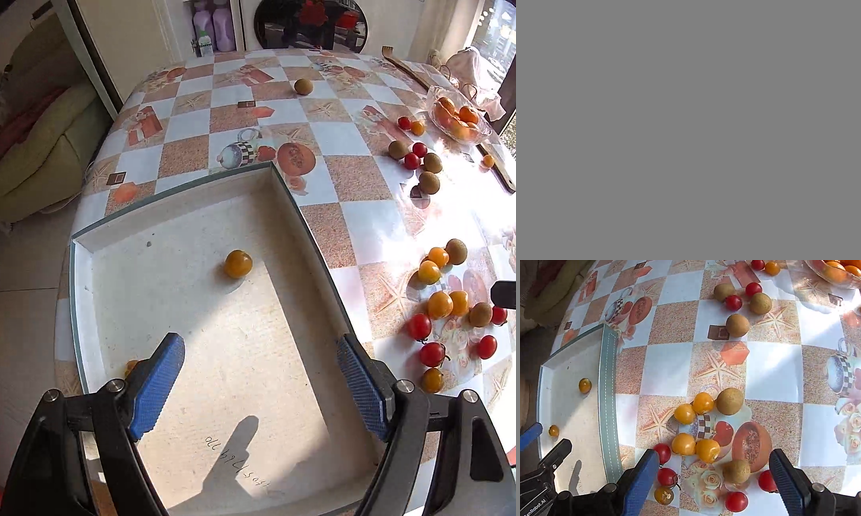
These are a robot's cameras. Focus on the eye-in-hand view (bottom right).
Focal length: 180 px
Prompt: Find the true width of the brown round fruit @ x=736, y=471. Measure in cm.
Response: 2.6 cm

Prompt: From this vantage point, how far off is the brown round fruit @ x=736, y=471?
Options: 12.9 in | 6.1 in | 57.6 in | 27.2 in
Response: 6.1 in

